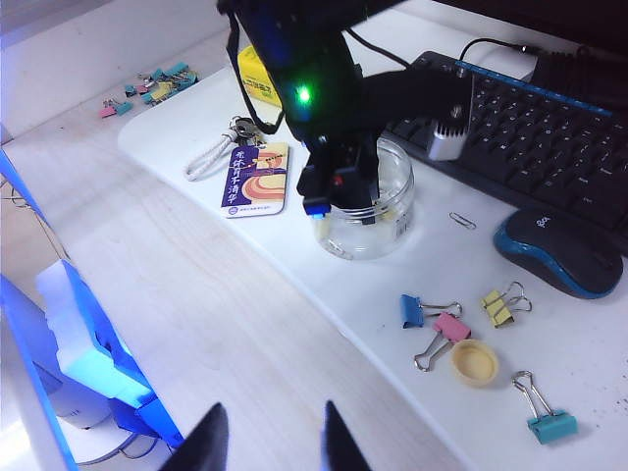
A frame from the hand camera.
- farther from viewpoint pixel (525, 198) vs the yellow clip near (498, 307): pixel (525, 198)
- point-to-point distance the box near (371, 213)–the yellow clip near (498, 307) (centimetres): 12
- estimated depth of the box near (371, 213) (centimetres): 36
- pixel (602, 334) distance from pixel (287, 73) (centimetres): 30
